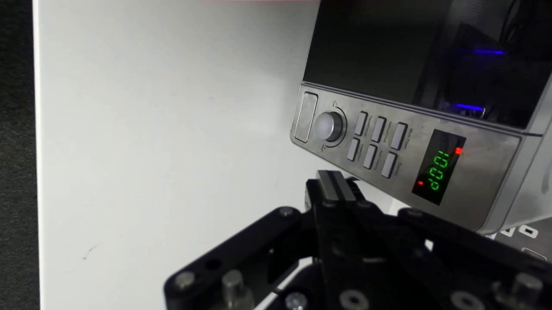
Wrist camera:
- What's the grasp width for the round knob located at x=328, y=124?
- 1.3 inches.
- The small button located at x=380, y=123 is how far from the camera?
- 10.7 inches.
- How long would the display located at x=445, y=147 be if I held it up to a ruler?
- 2.1 inches.
